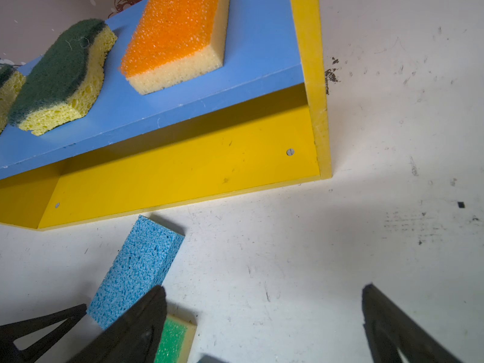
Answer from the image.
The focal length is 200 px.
Question: Is the separation between the light blue foam sponge at (138,270) and the tool tip below 100 mm?
Answer: No

Question: For a student exercise: find the displacement, in the gripper frame, from the fingertips to the grainy green sponge at (60,91). (Unit: mm)
Answer: Left by 157 mm, up by 72 mm and forward by 109 mm

Question: How far the fingers are from the bright green foam sponge at (173,352)? (Unit: mm)
Answer: Approximately 167 mm

Question: How far must you still advance to be level with the orange rectangular foam sponge at (175,49)? (Unit: mm)
Answer: Approximately 84 mm

